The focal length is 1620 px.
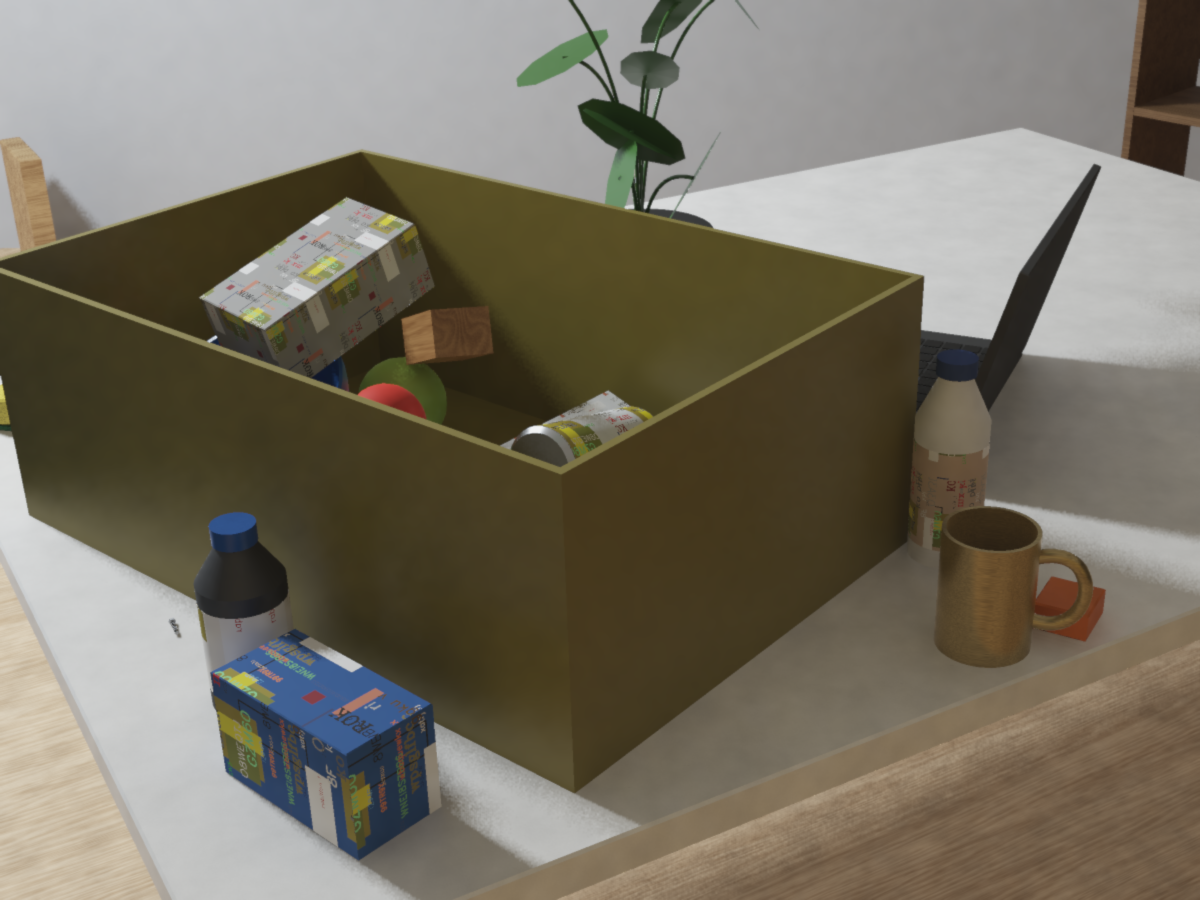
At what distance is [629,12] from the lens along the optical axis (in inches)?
150.96

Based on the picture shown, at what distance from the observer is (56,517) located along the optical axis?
131.8 centimetres

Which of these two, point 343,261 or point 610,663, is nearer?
point 610,663

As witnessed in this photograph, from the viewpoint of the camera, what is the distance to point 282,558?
1119 millimetres

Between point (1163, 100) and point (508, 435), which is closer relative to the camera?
point (508, 435)

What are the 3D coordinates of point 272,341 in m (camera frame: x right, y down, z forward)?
(-0.240, -0.080, 1.188)

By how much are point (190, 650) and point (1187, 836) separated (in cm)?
134.3

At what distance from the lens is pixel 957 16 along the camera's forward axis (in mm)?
3808

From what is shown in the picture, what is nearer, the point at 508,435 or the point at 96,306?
the point at 96,306

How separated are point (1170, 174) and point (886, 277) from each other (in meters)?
1.116

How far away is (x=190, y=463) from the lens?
3.784 feet

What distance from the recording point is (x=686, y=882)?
6.327 feet

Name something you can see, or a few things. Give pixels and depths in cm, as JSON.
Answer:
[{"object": "box", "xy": [321, 289], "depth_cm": 120.6}]

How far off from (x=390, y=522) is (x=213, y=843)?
8.66 inches

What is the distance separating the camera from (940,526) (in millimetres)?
1216

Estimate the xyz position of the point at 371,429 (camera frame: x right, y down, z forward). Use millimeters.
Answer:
(-141, -13, 1001)

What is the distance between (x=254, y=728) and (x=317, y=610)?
0.485 feet

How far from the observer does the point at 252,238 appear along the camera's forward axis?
56.95 inches
